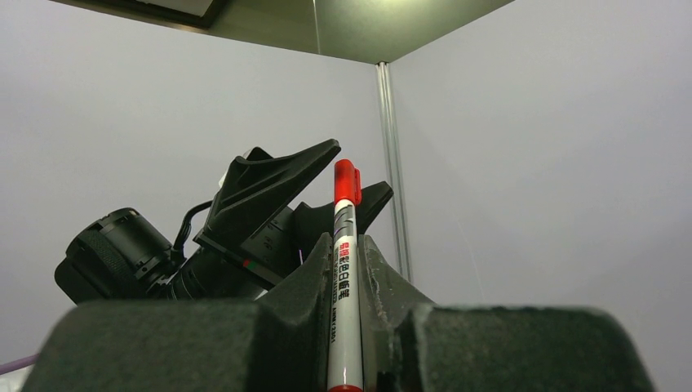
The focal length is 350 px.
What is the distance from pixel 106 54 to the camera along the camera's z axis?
64.3cm

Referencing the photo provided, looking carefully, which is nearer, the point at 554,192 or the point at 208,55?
the point at 554,192

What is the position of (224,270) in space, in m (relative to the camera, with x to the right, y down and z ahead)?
(-0.084, 0.048, 0.237)

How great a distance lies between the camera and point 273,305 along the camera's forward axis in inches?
3.00

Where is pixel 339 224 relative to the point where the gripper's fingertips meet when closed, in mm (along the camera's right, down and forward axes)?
(-3, -8, 0)

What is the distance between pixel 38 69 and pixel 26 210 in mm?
239

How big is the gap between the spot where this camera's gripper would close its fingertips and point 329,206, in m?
0.10

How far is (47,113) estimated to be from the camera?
22.78 inches

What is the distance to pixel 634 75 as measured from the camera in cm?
59.0

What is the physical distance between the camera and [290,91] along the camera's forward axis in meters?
0.86

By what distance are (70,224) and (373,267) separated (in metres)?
0.66

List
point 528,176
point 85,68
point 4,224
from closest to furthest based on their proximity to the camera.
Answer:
point 4,224 < point 85,68 < point 528,176

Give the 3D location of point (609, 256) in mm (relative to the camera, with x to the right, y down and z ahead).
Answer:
(463, 100, 621)

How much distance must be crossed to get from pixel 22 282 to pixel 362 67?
0.89 m

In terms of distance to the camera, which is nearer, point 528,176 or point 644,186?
point 644,186

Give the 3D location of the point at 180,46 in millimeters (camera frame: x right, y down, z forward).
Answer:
(-349, -318, 724)

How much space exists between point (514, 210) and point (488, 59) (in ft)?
1.13

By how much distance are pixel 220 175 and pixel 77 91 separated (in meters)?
0.28

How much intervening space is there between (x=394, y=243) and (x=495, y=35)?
567 mm

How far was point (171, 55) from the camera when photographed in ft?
2.33

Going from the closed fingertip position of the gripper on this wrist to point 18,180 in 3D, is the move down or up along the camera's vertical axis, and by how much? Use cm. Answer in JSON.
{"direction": "up", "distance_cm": 4.8}

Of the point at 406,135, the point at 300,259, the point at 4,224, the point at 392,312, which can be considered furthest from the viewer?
the point at 406,135

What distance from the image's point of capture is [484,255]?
0.81m

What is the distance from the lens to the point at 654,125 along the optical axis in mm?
572

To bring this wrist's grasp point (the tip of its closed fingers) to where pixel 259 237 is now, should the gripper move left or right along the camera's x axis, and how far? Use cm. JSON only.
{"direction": "left", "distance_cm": 5.7}

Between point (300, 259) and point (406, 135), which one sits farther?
point (406, 135)

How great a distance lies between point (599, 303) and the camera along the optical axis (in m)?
0.64
